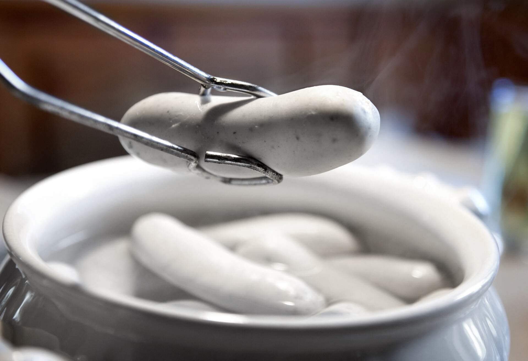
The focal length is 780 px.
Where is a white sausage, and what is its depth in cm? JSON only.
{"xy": [260, 129], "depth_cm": 32.0}
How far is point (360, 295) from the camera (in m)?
0.396
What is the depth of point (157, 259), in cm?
40.5
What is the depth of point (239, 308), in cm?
36.8
